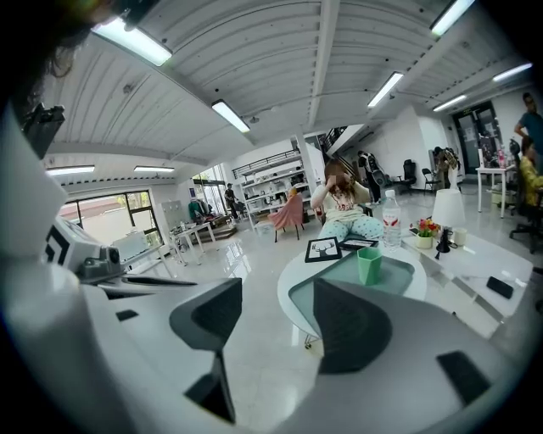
The photo places the bottle located at (x=392, y=219) at a depth of 1.1 ft.
Measured point to point, the bottle located at (x=392, y=219) and the surface at (x=204, y=125) are 10.4 ft apart.
Comparing the surface at (x=247, y=101) and the surface at (x=211, y=152), the more distant object is the surface at (x=211, y=152).
The range from the camera to the surface at (x=348, y=203) is 3.4 ft.
Taking depth into account, the surface at (x=363, y=201) and the surface at (x=211, y=152) are 13.2 ft apart.
